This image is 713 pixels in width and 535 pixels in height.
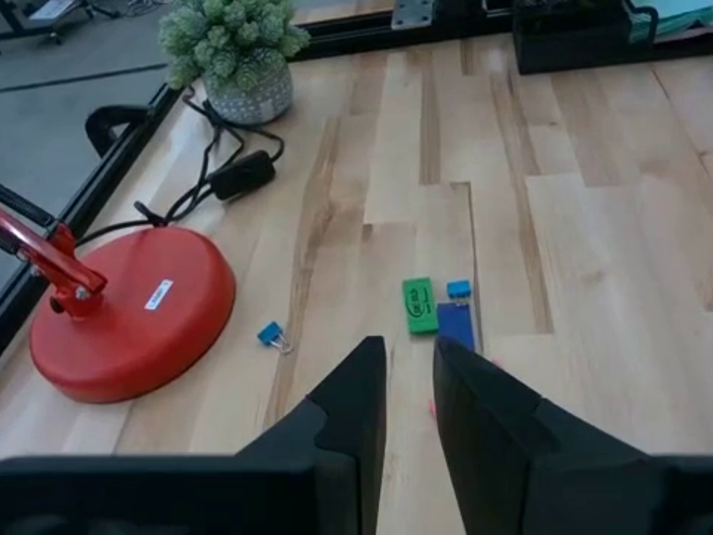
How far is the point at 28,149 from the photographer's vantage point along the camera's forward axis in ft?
8.206

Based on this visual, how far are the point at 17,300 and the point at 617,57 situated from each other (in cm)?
59.6

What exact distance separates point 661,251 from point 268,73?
381mm

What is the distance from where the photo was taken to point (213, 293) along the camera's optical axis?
1.114ft

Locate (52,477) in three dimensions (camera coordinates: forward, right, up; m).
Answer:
(0.035, -0.022, -0.015)

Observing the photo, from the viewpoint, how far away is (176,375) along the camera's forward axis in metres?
0.321

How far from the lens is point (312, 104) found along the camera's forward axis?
544 millimetres

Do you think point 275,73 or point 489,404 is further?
point 275,73

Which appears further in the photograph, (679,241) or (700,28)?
(700,28)

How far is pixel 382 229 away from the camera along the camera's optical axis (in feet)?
1.254

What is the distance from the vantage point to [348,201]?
1.362ft

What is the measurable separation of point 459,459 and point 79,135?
288.6 cm

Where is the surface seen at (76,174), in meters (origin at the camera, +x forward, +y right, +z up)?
(2.229, -1.289, 0.427)

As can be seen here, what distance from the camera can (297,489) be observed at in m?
0.035

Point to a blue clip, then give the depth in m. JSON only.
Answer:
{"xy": [274, 338], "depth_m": 0.325}

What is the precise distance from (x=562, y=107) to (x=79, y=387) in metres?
0.456

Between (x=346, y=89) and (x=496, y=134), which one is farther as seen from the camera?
(x=346, y=89)

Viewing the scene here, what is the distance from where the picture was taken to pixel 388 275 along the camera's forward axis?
34.9 centimetres
